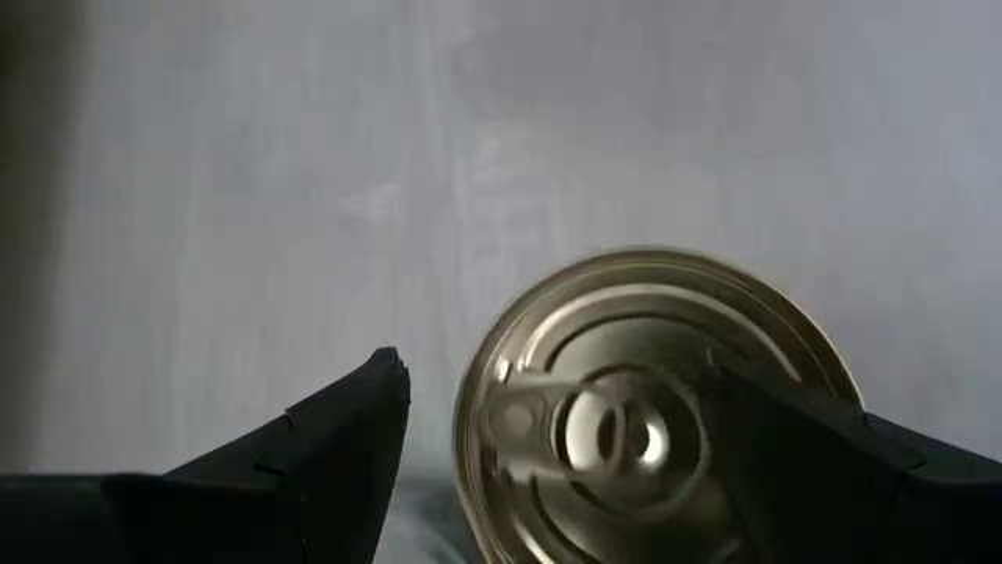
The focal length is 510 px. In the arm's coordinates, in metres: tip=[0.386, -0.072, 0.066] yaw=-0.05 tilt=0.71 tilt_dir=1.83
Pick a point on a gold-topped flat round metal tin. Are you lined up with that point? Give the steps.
Gold-topped flat round metal tin: at (658, 411)
Where the gripper would land if lowered straight down: (557, 380)
Offset right in the picture ≈ 0.021 m
Offset up in the picture ≈ -0.007 m
Picture right, in the arm's axes = (cos(yaw), sin(yaw)) = (cos(-0.05), sin(-0.05)) = (0.999, -0.050)
Picture up, in the arm's axes = (-sin(yaw), cos(yaw)) = (0.050, 0.999)
Move = offset right · picture right + offset up · picture up = 0.021 · (0.999, -0.050) + (-0.007) · (0.050, 0.999) = (0.021, -0.008) m
Target = tip + move = (0.386, -0.072) + (0.021, -0.008) = (0.407, -0.080) m
Distance to move = √(0.021² + (-0.008)²) = 0.022 m
Lined up (within 0.02 m)? 0.022 ≥ 0.02, so no
